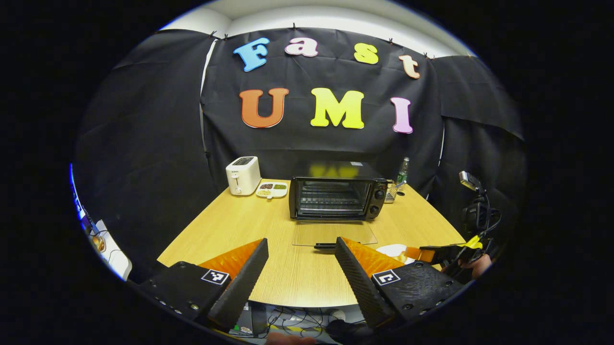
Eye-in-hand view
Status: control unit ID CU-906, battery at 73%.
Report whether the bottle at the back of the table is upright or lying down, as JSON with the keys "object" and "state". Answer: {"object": "bottle", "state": "upright"}
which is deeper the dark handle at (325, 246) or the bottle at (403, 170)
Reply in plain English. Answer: I'd go with the bottle.
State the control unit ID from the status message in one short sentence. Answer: The control unit ID is CU-906.
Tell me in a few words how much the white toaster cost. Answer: Can't tell from the photo.
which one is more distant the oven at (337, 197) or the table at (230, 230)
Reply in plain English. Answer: The oven is more distant.
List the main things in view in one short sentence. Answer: A white toaster, a small sectioned tray, a black toaster oven and a bottle are on a wooden table, with colourful letters on a black curtain behind.
